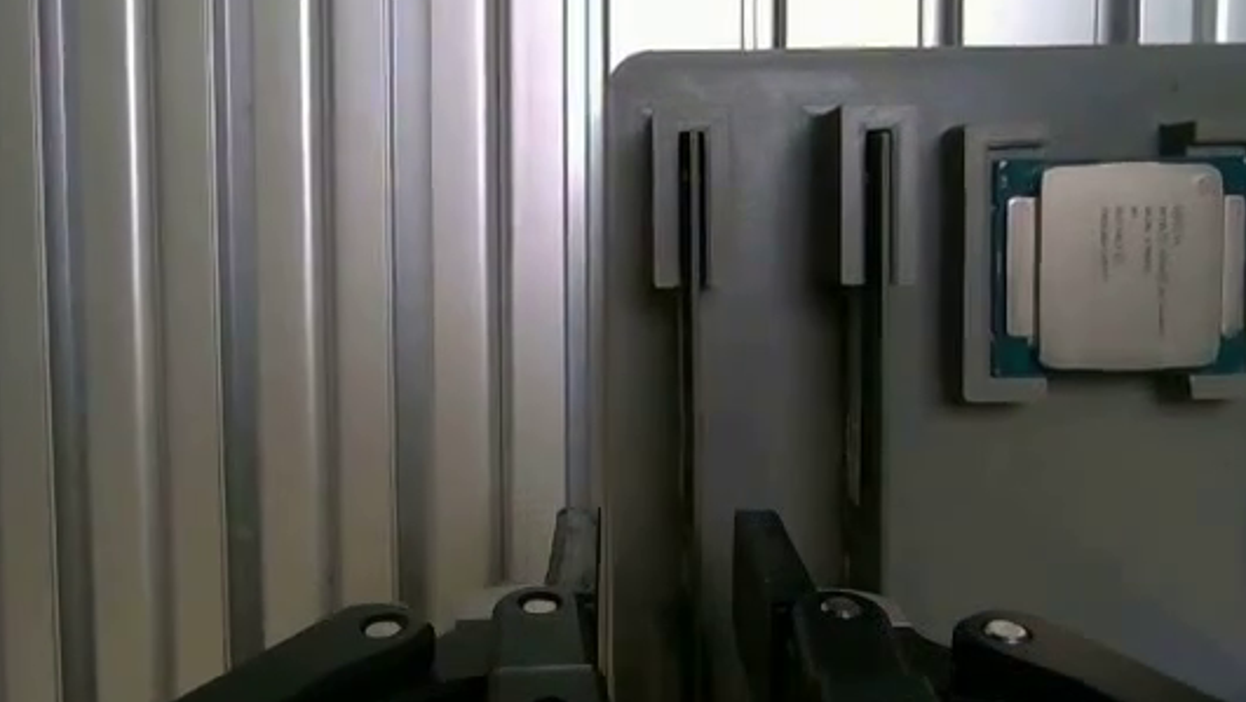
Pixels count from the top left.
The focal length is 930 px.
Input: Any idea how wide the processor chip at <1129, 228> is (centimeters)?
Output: About 3.8 cm, judging by the image.
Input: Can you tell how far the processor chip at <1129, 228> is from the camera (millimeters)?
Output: It's 186 mm away.
